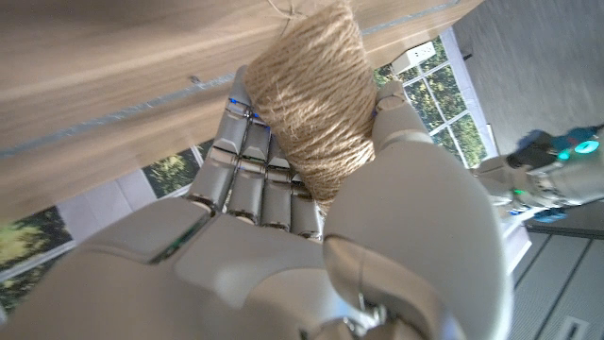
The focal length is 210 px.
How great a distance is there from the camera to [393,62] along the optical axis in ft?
2.50

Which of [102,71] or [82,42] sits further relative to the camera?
[102,71]

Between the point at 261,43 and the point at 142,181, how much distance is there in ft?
1.34

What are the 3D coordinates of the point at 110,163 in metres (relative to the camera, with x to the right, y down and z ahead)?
(-0.343, -0.022, 0.369)

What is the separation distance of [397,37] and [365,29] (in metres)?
0.21

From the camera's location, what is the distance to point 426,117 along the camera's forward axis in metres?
0.81

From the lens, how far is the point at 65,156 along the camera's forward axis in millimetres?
277

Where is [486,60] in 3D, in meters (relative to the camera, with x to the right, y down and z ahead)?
(1.329, -0.790, 1.541)

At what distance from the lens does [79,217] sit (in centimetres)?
42.6

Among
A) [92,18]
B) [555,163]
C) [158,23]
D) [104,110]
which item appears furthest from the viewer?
[104,110]

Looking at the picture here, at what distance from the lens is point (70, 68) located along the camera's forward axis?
0.546 feet

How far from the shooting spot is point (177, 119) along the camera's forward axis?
341mm

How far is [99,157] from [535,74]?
2.19 m

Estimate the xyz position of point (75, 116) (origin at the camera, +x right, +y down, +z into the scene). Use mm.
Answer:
(-240, -58, 218)

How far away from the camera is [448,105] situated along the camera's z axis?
0.85m

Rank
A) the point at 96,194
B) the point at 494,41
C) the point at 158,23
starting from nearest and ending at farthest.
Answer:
the point at 158,23 < the point at 96,194 < the point at 494,41

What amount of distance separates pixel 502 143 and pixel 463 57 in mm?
717

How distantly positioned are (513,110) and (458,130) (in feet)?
3.93

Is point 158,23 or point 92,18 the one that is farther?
point 158,23

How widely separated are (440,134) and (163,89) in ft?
2.96

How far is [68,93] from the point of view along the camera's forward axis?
188 mm

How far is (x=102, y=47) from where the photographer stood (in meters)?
0.16

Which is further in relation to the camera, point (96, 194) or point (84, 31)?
point (96, 194)
